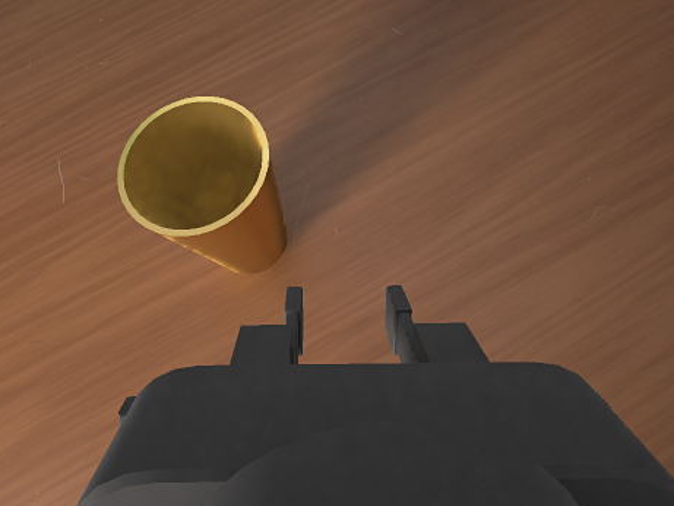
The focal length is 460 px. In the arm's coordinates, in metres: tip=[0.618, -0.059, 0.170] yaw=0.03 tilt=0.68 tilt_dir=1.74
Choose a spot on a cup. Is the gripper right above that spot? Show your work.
Cup: pixel (206, 182)
Where the gripper would land if lowered straight down: (357, 347)
Offset right in the image ≈ -0.086 m
Offset up in the image ≈ 0.096 m
Image right, in the arm's axes = (cos(yaw), sin(yaw)) = (cos(0.03), sin(0.03)) = (1.000, 0.030)
Image up, in the arm's axes = (-sin(yaw), cos(yaw)) = (-0.030, 1.000)
Move = offset right * image right + offset up * image up = -0.086 * (1.000, 0.030) + 0.096 * (-0.030, 1.000) = (-0.089, 0.093) m
New position = tip + move = (0.618, -0.059) + (-0.089, 0.093) = (0.529, 0.034) m
Distance to move = sqrt((-0.089)^2 + 0.093^2) = 0.129 m
Lined up (within 0.02 m)? 0.129 >= 0.02, so no
